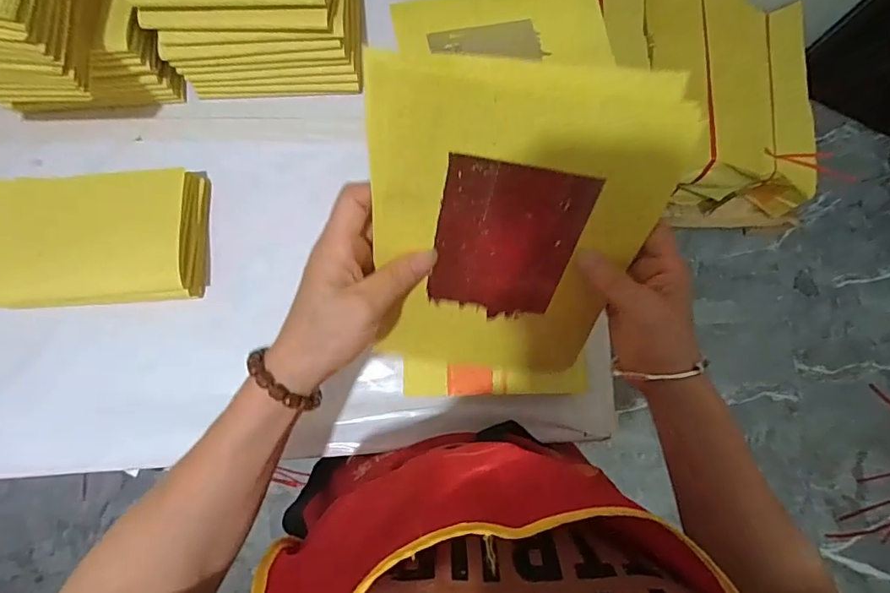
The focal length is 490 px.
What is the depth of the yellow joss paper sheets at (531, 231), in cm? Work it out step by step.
Edge pixels: (365, 133), (701, 133)
Actual size ≈ 20.7 cm
Apparent size = 701 − 365 = 336 px
Distance from the camera = focal length × actual size ÷ apparent size = 490 × 20.7 ÷ 336 = 30.2 cm
